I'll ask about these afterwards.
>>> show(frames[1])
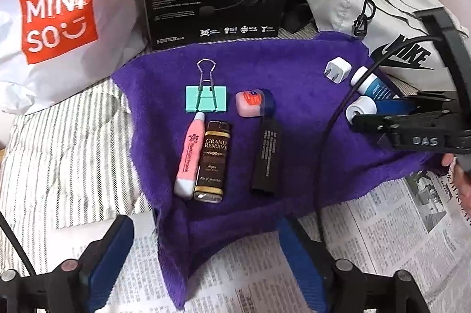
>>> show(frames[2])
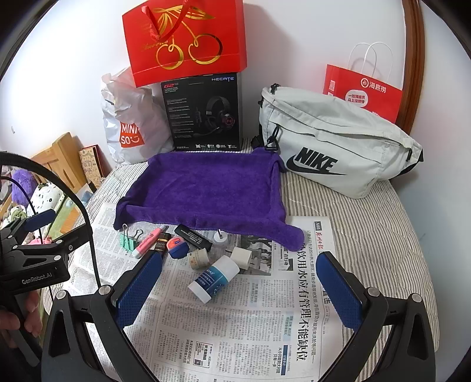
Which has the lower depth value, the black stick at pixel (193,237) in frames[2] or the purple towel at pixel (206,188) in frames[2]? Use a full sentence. Between the black stick at pixel (193,237) in frames[2] and the purple towel at pixel (206,188) in frames[2], the one closer to the camera is the black stick.
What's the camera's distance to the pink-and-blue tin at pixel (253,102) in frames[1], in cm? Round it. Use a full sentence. The distance from the camera to the pink-and-blue tin at pixel (253,102) in frames[1] is 22 centimeters.
